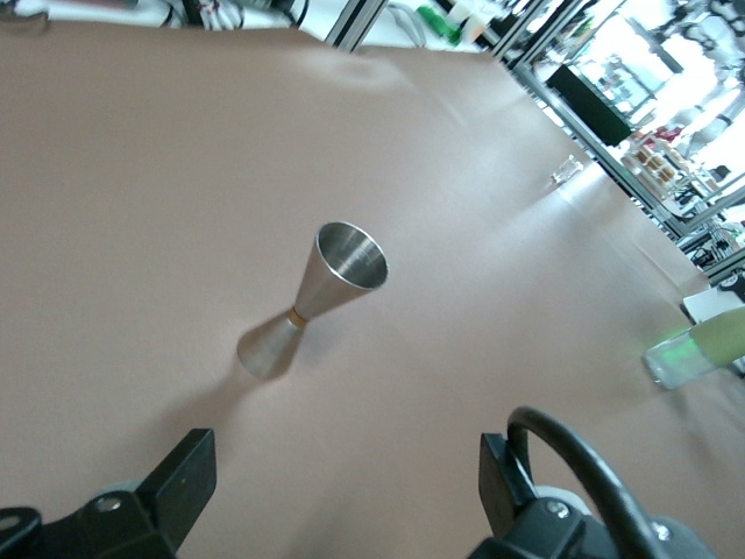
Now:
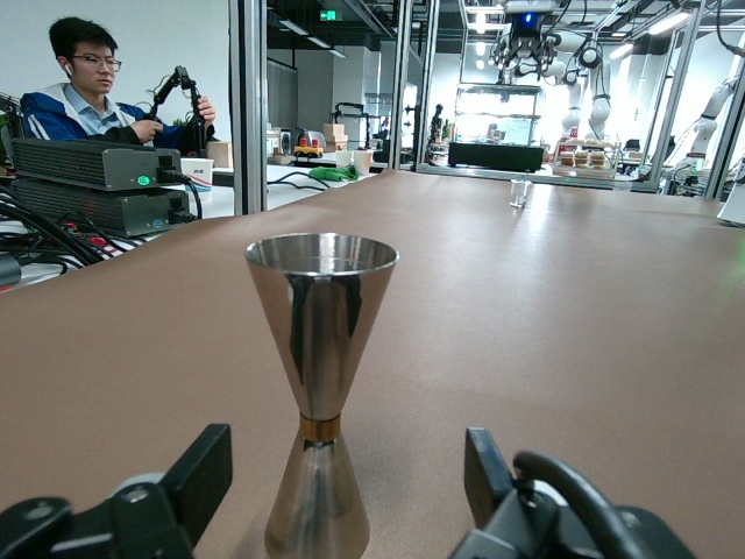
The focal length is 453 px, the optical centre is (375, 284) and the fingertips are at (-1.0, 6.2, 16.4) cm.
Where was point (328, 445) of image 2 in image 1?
[297, 327]
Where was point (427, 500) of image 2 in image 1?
[325, 372]
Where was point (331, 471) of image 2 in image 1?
[290, 339]
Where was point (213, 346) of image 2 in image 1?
[257, 185]
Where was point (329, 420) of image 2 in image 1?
[304, 319]
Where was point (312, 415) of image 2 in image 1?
[298, 312]
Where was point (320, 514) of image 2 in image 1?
[272, 352]
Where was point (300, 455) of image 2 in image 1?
[280, 323]
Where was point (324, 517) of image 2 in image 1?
[273, 353]
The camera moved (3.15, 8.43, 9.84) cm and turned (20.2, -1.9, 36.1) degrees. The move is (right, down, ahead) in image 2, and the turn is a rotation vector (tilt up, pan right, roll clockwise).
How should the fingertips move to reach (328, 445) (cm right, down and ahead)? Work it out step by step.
In image 1: (297, 327)
Lens distortion: small
Corrected for the turn = (297, 327) rotated by (-20.2, 1.9, -36.1) degrees = (401, 529)
Parallax in y = 529 - 445 = 84 px
Pixels from centre = 529 - 284 = 245 px
Depth = (focal length * move down - pixels from centre * move ahead) / parallax = (453 * 8.43 - 245 * 9.84) / 84 = (3818.79 - 2410.8) / 84 = 1407.99 / 84 = 16.8 cm
Right of the camera = (x - centre x) * depth / focal length = (328 - 375) * 16.8 / 453 = -1.7 cm
Down from the camera = (y - centre y) * depth / focal length = (445 - 284) * 16.8 / 453 = 6.0 cm
Offset = (right, down, depth) - fingertips = (-1.7, 6.0, 16.8) - (-1.0, 6.2, 16.4) = (-0.7, -0.2, 0.4) cm
Between the fingers? yes
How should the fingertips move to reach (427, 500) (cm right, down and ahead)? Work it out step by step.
In image 1: (325, 372)
Lens distortion: small
Corrected for the turn = (325, 372) rotated by (-20.2, 1.9, -36.1) degrees = (458, 557)
Parallax in y = 557 - 500 = 57 px
Pixels from centre = 557 - 284 = 273 px
Depth = (focal length * move down - pixels from centre * move ahead) / parallax = (453 * 8.43 - 273 * 9.84) / 57 = (3818.79 - 2686.32) / 57 = 1132.47 / 57 = 19.9 cm
Right of the camera = (x - centre x) * depth / focal length = (427 - 375) * 19.9 / 453 = 2.3 cm
Down from the camera = (y - centre y) * depth / focal length = (500 - 284) * 19.9 / 453 = 9.5 cm
Offset = (right, down, depth) - fingertips = (2.3, 9.5, 19.9) - (-1.0, 6.2, 16.4) = (3.3, 3.3, 3.5) cm
Between the fingers? no
